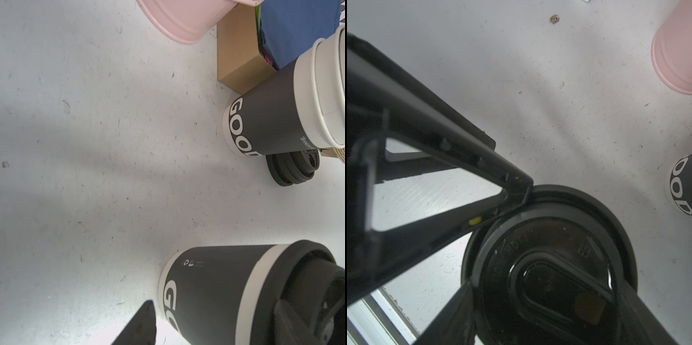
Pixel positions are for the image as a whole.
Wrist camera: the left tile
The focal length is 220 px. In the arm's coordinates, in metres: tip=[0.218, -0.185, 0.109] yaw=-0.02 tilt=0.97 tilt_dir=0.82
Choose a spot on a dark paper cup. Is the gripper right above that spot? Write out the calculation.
Dark paper cup: at (212, 295)
Spot straight below the gripper: (206, 307)
Gap right in the image ≈ 0.027 m
Gap up in the image ≈ -0.004 m
Image right, in the arm's axes = (cos(yaw), sin(yaw)) = (cos(-0.02), sin(-0.02)) = (1.000, -0.020)
Image up, in the arm's axes = (-sin(yaw), cos(yaw)) = (0.020, 1.000)
Move = gap right * image right + gap up * image up = 0.027 * (1.000, -0.020) + (-0.004) * (0.020, 1.000) = (0.027, -0.005) m
New position = tip + move = (0.218, -0.185) + (0.027, -0.005) = (0.245, -0.190) m
Length of the move = sqrt(0.027^2 + (-0.005)^2) = 0.027 m
Lined up (within 0.02 m)? 0.027 >= 0.02, so no
